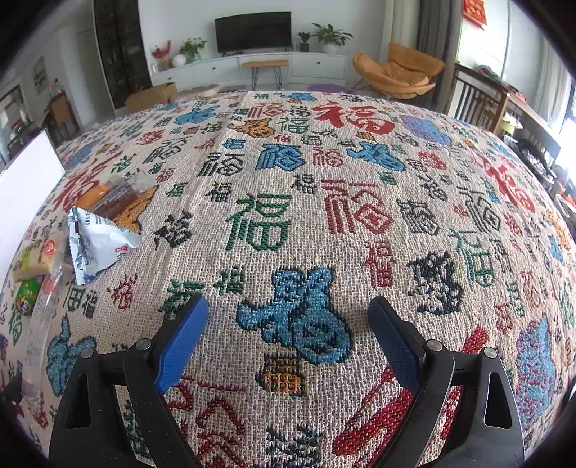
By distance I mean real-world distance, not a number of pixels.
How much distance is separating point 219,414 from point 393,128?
13.59 inches

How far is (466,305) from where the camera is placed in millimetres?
107

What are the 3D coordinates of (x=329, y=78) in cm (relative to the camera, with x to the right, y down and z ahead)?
(49.2, -177.5, 196.6)

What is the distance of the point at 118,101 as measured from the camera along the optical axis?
2.024m

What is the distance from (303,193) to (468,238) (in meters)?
0.147

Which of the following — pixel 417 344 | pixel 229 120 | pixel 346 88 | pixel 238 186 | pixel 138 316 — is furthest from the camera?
pixel 346 88

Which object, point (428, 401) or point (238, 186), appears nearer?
point (428, 401)

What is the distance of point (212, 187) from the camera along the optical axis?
17.5 centimetres

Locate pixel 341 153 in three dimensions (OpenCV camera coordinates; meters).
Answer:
(0.056, -0.085, 0.205)

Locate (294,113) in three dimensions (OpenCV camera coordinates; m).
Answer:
(0.013, -0.170, 0.270)

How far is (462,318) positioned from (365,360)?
0.074 meters

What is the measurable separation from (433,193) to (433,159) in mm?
76

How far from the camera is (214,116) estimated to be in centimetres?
27.9

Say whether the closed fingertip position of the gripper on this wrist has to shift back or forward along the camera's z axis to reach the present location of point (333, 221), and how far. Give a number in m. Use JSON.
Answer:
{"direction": "forward", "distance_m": 0.021}

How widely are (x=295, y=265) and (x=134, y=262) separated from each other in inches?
4.45

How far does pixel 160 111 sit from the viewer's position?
1.084 feet

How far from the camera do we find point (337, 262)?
0.131 m

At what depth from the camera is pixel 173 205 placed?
164 mm

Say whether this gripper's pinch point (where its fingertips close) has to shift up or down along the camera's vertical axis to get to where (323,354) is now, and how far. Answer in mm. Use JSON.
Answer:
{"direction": "down", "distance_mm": 21}

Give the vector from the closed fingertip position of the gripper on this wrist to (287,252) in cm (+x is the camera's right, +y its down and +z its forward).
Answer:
(0.1, -2.8, 0.6)

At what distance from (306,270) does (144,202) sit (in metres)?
0.151

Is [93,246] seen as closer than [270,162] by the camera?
Yes

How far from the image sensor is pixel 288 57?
71.27 inches

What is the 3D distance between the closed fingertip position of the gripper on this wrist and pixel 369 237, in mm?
68

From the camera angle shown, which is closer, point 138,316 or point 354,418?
point 354,418

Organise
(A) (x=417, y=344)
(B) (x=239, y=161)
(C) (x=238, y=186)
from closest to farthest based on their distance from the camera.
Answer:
(A) (x=417, y=344) → (C) (x=238, y=186) → (B) (x=239, y=161)

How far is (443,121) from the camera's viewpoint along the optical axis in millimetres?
312
